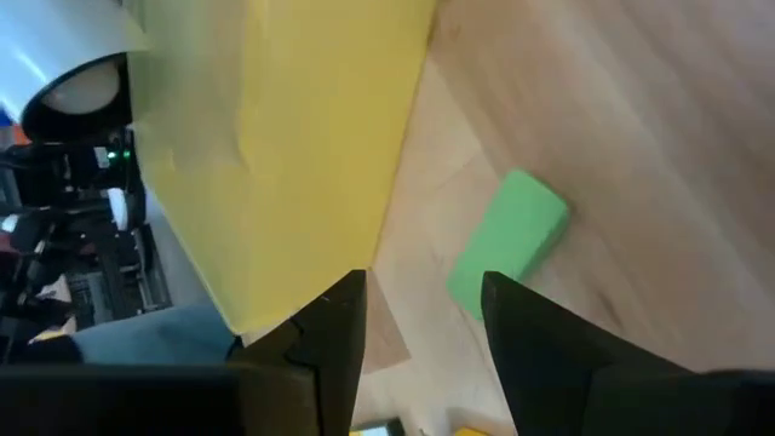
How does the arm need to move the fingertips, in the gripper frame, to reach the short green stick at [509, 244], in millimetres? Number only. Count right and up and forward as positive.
[28, 4, 19]
